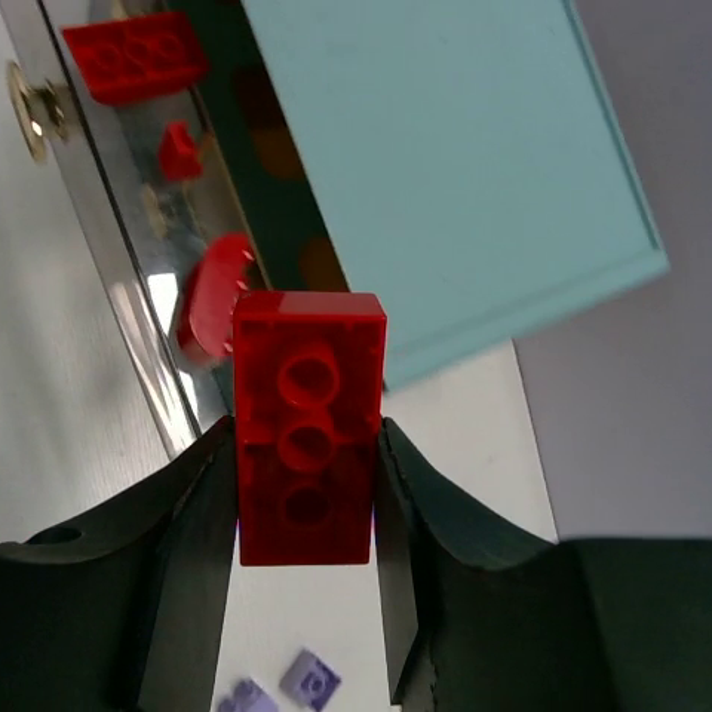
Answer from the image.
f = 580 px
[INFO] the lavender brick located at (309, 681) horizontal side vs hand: left
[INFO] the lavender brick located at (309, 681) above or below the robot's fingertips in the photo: below
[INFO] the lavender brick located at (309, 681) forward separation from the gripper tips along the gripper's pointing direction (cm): 0.9
